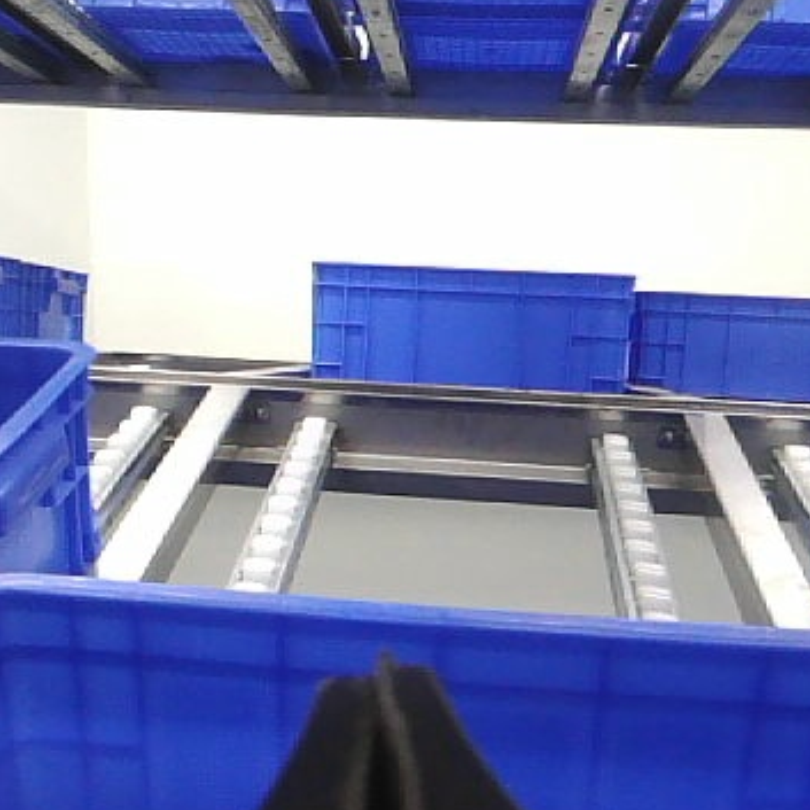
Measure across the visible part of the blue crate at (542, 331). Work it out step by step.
Physical size: about 41.9 cm
Opposite edges: (315, 321), (629, 334)
Apparent size = sqrt((629 - 315)^2 + (334 - 321)^2) = 314 px
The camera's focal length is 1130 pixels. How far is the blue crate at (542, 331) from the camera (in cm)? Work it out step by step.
Distance = focal length * physical size / apparent size = 1130 * 41.9 / 314 = 150.8 cm
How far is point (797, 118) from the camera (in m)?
1.989
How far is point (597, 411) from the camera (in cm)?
114.4
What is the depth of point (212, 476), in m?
1.054
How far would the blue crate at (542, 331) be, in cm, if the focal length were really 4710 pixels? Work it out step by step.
Distance = focal length * physical size / apparent size = 4710 * 41.9 / 314 = 628.5 cm
